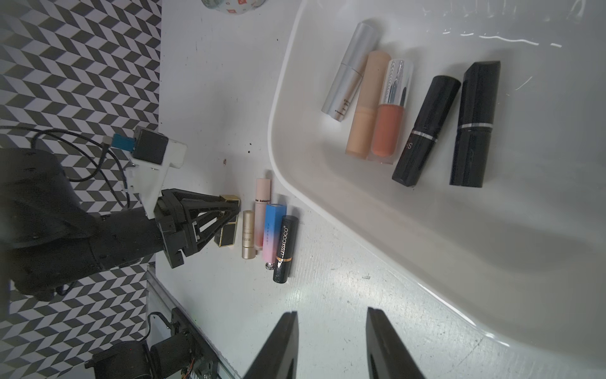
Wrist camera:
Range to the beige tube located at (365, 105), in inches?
Around 7.3 in
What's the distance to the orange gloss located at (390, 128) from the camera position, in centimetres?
Around 17.1 cm
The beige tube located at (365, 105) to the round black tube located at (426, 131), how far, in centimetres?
Around 5.7 cm
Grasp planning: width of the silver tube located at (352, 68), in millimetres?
Around 23 mm
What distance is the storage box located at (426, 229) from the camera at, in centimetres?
Around 17.3 cm
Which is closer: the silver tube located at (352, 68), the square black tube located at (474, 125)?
The square black tube
